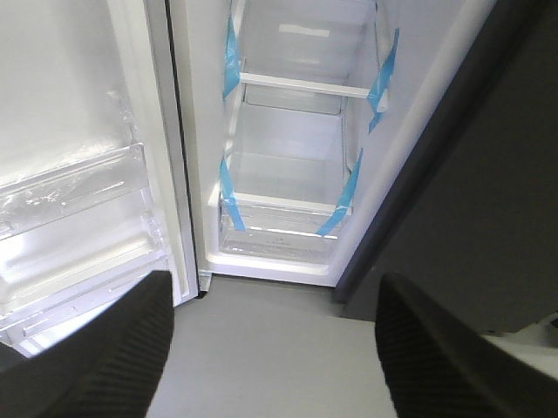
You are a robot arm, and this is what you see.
Prompt: In this photo, does the fridge at pixel (x=289, y=200) lie less than 45 cm from the point the shot was taken from?
1. No 2. Yes
Response: 1.

Prompt: please estimate depth for the spot at pixel (x=380, y=330)
1. 5.5 cm 2. 25.1 cm 3. 11.7 cm
Response: 3.

Prompt: farther from camera: the spot at pixel (x=452, y=128) or the spot at pixel (x=265, y=321)?
1. the spot at pixel (x=452, y=128) 2. the spot at pixel (x=265, y=321)
Response: 2.

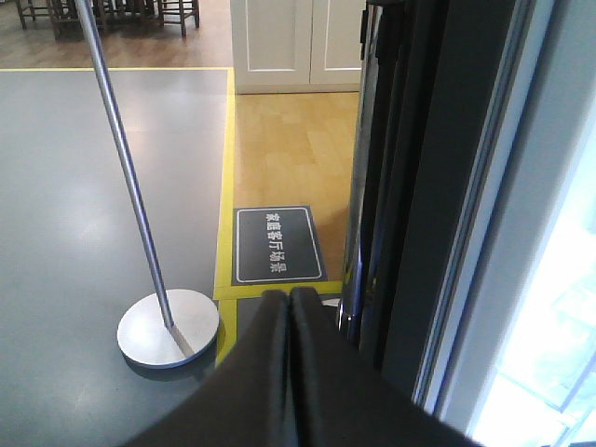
Prompt: In this photo, does the door at pixel (x=419, y=185) lie less than 20 cm from the point the shot was taken from?
1. No 2. Yes
Response: 1.

Prompt: please estimate depth for the spot at pixel (x=282, y=209)
1. 113.9 cm 2. 185.0 cm
Response: 2.

Prompt: farther from camera: the spot at pixel (x=480, y=248) or the spot at pixel (x=32, y=252)?
1. the spot at pixel (x=480, y=248) 2. the spot at pixel (x=32, y=252)
Response: 2.

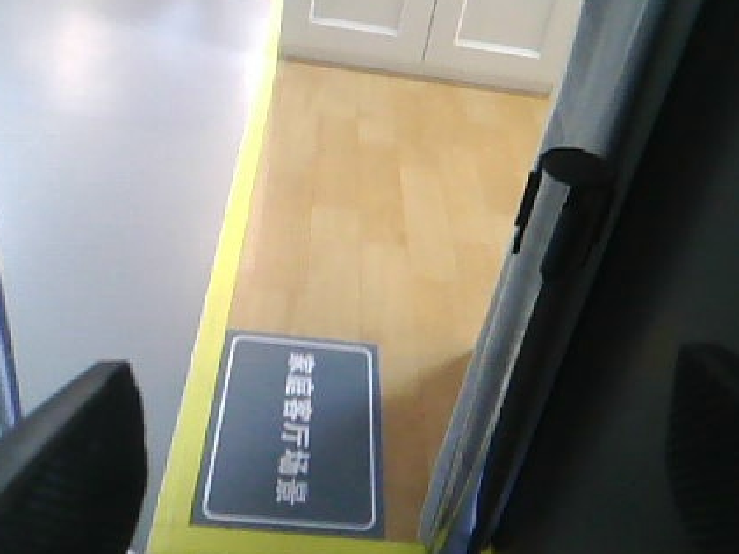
Prompt: In this photo, does the spot at pixel (x=680, y=216) lie less than 100 cm from the point the shot was taken from?
1. No 2. Yes
Response: 2.

Prompt: please estimate depth for the spot at pixel (x=581, y=163)
1. 72.4 cm 2. 51.1 cm 3. 102.7 cm
Response: 1.

Prompt: farther from camera: the spot at pixel (x=648, y=381) or the spot at pixel (x=167, y=104)?
1. the spot at pixel (x=648, y=381) 2. the spot at pixel (x=167, y=104)
Response: 2.

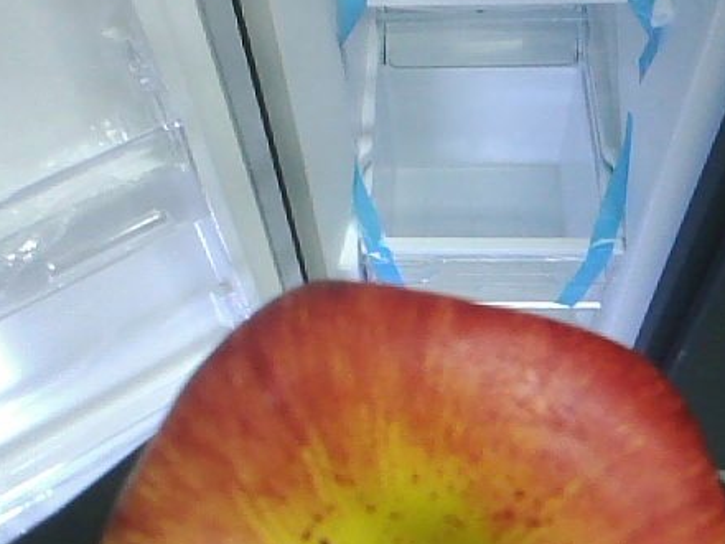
Prompt: In this photo, does the apple at pixel (x=419, y=497) lie less than 4.1 cm from the point the shot was taken from?
1. No 2. Yes
Response: 1.

Prompt: please estimate depth for the spot at pixel (x=641, y=266)
1. 664.1 cm 2. 338.1 cm 3. 87.6 cm 4. 172.1 cm
Response: 3.

Prompt: farther from camera: the open fridge at pixel (x=483, y=119) or the spot at pixel (x=343, y=401)?
1. the spot at pixel (x=343, y=401) 2. the open fridge at pixel (x=483, y=119)
Response: 2.

